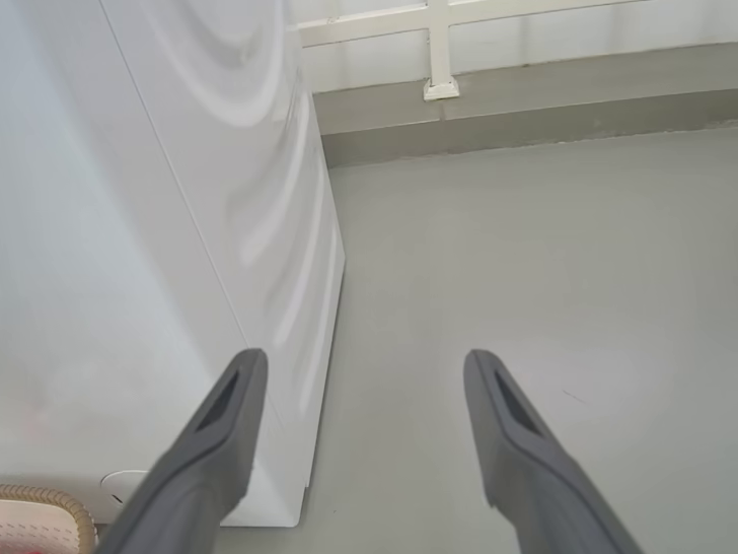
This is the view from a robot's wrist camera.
### Guess how far the spot at pixel (x=395, y=457) is from the lens.
Options: 0.283 m | 0.529 m
0.529 m

### For my depth test, please say which of the spot at pixel (x=603, y=164) and the spot at pixel (x=603, y=295) is the farther object.
Options: the spot at pixel (x=603, y=295) | the spot at pixel (x=603, y=164)
the spot at pixel (x=603, y=164)

### Is it the case that the spot at pixel (x=681, y=17) is closer to the camera than the spot at pixel (x=30, y=303)?
Options: Yes | No
No

### does the spot at pixel (x=568, y=114) exceed 0.4 m in distance from the camera
Options: Yes | No
Yes

### Let me know the depth of the spot at pixel (x=21, y=497).
Options: 0.737 m | 0.382 m | 0.198 m
0.382 m

### What is the Euclidean distance between the spot at pixel (x=21, y=497) and the spot at pixel (x=30, y=303)?
Options: 0.109 m | 0.219 m | 0.027 m | 0.054 m
0.219 m

